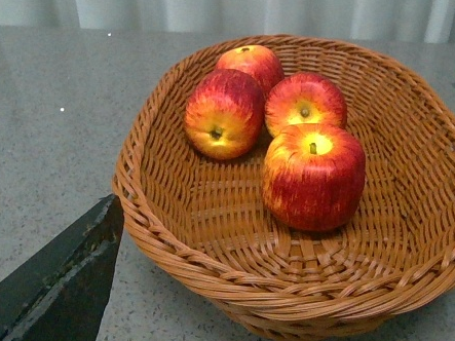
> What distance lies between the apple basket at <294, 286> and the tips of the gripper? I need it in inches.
Roughly 3.7in.
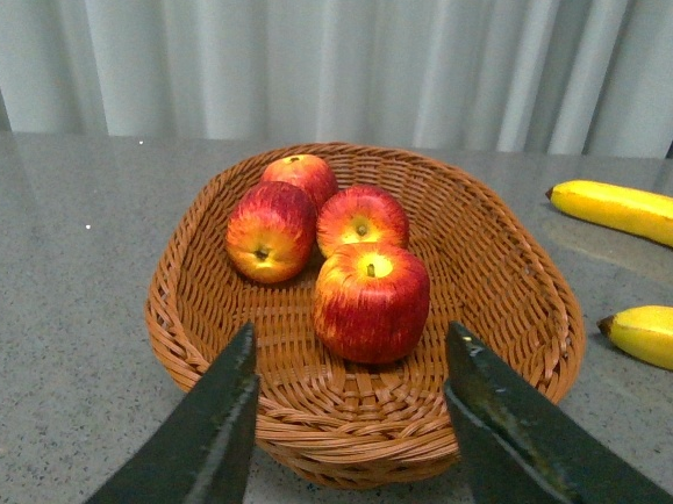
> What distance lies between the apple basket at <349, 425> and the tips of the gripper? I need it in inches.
Roughly 3.8in.
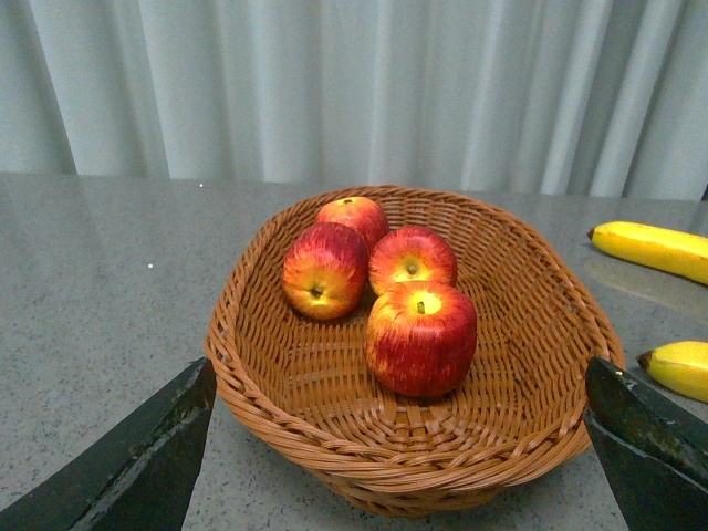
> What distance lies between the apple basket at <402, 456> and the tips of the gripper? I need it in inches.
Roughly 3.7in.
